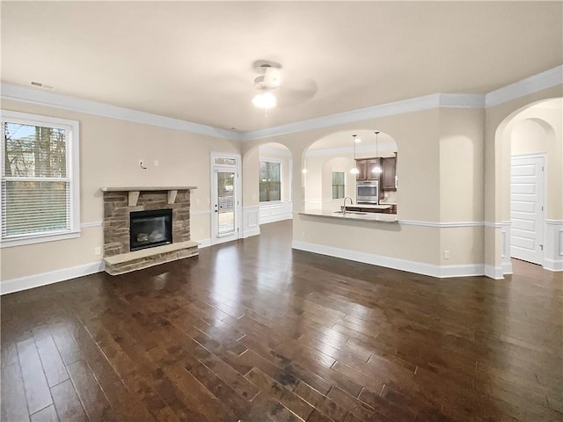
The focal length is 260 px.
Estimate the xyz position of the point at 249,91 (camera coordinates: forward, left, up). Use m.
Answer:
(3.85, 0.47, 1.75)

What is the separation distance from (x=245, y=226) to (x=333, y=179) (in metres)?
5.39

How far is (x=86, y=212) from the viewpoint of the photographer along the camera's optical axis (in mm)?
4398

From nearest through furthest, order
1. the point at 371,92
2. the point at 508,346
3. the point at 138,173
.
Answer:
the point at 508,346 → the point at 371,92 → the point at 138,173

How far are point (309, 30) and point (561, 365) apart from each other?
352 cm

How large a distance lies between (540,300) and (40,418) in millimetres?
5116

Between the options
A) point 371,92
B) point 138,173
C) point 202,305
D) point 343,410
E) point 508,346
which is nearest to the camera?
point 343,410

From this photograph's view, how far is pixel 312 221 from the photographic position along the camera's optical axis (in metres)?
5.89

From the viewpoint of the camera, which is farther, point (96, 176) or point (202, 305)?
point (96, 176)

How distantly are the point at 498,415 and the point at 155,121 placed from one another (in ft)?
20.1

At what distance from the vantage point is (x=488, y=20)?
220 centimetres

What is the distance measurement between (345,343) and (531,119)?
4904 millimetres

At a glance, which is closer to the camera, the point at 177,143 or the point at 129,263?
the point at 129,263

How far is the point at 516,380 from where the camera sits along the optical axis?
1984 mm

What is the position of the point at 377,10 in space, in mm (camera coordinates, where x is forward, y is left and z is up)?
(2051, -754, 1574)

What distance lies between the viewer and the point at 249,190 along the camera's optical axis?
7430mm

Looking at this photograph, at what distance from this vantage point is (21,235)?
376 cm

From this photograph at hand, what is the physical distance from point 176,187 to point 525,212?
677 centimetres

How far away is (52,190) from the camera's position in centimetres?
405

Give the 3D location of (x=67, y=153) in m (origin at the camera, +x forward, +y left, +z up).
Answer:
(4.19, 3.43, 0.92)

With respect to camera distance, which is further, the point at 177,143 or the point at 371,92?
the point at 177,143

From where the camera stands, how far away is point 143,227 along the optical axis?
520 centimetres

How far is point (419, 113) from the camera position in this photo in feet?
14.0
